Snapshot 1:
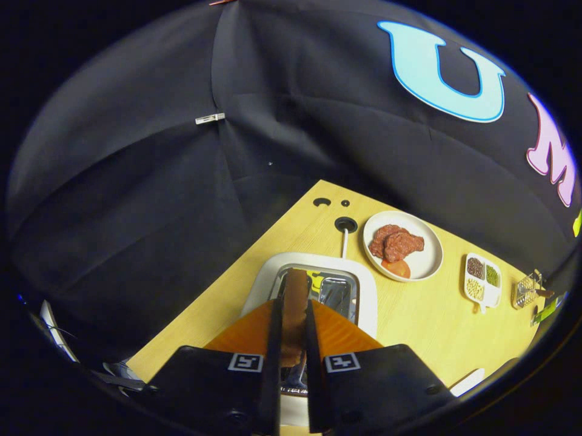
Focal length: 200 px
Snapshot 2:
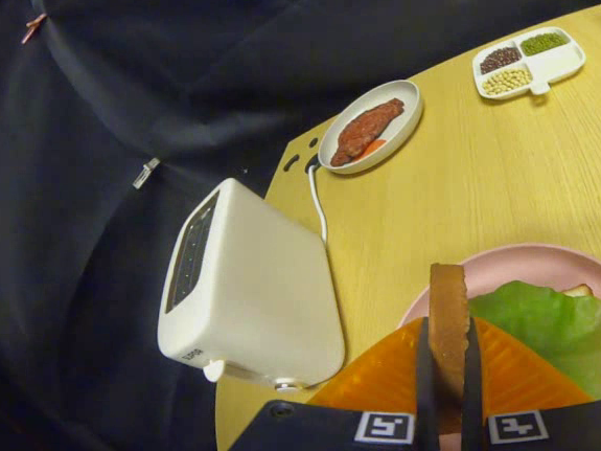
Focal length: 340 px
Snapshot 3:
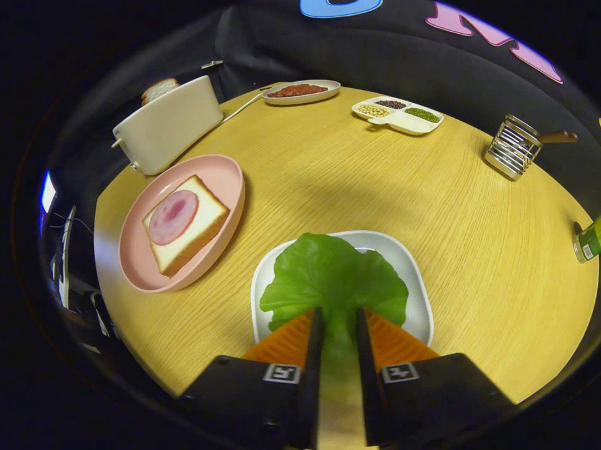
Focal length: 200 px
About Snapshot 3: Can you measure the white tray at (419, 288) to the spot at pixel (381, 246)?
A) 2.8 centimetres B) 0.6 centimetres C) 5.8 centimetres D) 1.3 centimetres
C)
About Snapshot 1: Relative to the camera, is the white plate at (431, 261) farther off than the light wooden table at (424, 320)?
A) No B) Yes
B)
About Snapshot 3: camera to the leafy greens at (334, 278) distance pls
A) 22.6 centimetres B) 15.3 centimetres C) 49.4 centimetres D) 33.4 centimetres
B)
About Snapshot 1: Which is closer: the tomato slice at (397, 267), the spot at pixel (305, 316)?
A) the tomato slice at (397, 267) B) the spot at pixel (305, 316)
B)
